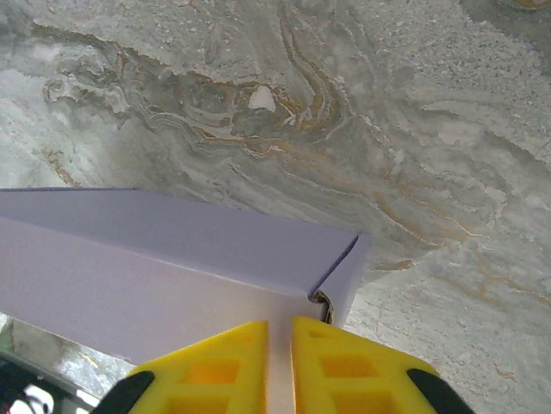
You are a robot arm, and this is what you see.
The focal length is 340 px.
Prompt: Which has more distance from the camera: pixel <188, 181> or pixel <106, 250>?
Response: Pixel <188, 181>.

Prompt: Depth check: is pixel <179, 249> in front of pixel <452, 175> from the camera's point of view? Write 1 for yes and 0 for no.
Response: 1

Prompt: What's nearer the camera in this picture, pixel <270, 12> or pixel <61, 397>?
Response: Pixel <270, 12>.

